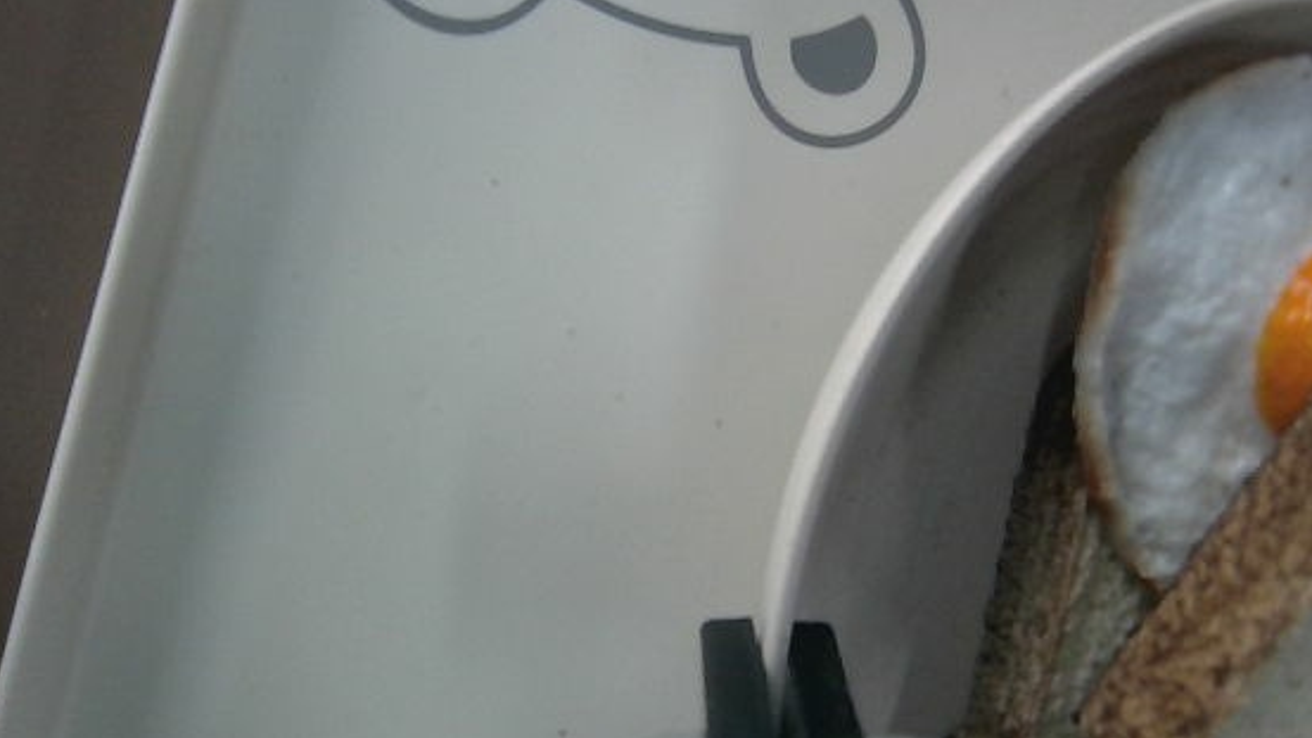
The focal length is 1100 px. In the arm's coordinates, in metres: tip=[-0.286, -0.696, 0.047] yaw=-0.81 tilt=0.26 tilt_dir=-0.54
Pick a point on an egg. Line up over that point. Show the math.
Egg: pixel (1270, 212)
Where the gripper would land: (684, 602)
Error right in the image ≈ 0.079 m
Error up in the image ≈ 0.070 m
Image right, in the arm's axes = (cos(yaw), sin(yaw)) = (cos(-0.81), sin(-0.81)) = (0.689, -0.724)
Image up, in the arm's axes = (-sin(yaw), cos(yaw)) = (0.724, 0.689)
Move = error right · image right + error up · image up = 0.079 · (0.689, -0.724) + 0.070 · (0.724, 0.689) = (0.105, -0.009) m
Target = tip + move = (-0.286, -0.696) + (0.105, -0.009) = (-0.181, -0.705) m
Distance to move = √(0.105² + (-0.009)²) = 0.105 m
Lined up before moving (within 0.02 m)? 0.105 ≥ 0.02, so no
